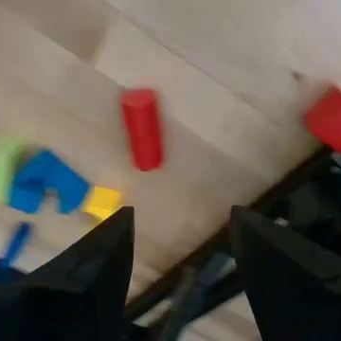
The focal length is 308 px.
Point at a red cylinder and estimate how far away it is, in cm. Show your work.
Position in the image: (141, 129)
Edge pixels: (137, 89), (150, 169)
Size in the image = sqrt((150 - 137)^2 + (169 - 89)^2) = 81 px
Real size ≈ 6.5 cm
Depth = focal length * real size / size in the image = 308 * 6.5 / 81 = 24.7 cm
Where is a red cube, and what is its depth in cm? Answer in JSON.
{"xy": [338, 117], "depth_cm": 20.5}
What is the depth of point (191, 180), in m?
0.29
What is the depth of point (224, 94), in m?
0.24
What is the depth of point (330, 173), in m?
0.24
